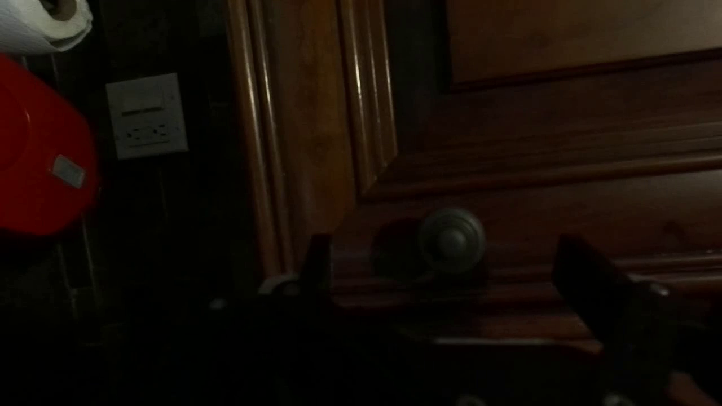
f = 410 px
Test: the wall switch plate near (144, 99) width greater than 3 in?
Yes.

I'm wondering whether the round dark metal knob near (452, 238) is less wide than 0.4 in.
No.

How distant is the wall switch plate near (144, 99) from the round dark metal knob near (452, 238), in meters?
Roughly 0.591 m.

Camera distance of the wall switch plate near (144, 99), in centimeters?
60.5 cm from the camera.

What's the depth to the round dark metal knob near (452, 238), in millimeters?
Its depth is about 164 mm.

